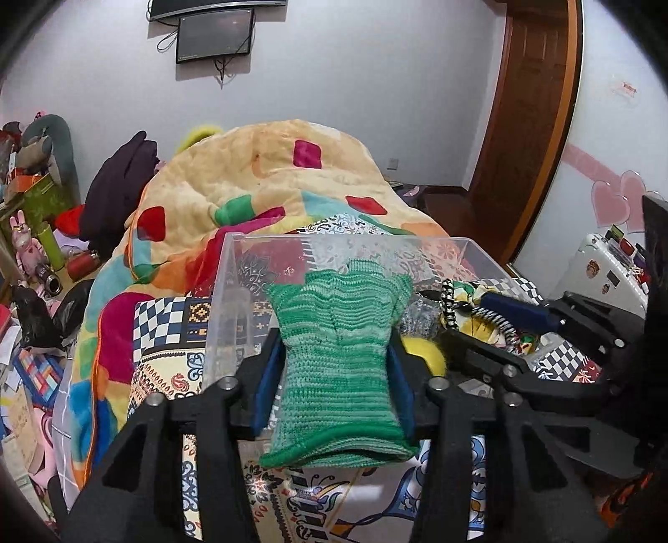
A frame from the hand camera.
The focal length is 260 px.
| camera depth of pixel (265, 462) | 6.4 cm |
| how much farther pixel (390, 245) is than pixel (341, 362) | 15.2 cm |
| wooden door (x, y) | (530, 125) |
